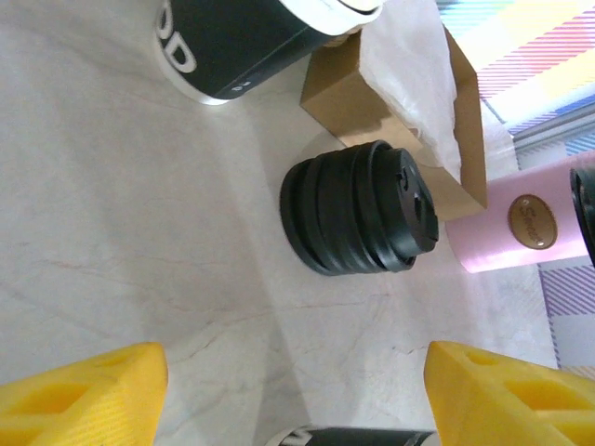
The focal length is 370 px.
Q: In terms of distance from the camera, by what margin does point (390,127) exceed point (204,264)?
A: about 8.9 centimetres
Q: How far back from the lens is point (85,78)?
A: about 18.0 centimetres
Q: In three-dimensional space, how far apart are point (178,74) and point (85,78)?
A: about 4.8 centimetres
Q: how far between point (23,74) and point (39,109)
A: about 1.6 centimetres
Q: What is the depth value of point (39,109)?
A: about 16.3 centimetres
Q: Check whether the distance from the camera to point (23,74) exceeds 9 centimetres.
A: yes
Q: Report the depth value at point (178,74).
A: about 20.7 centimetres
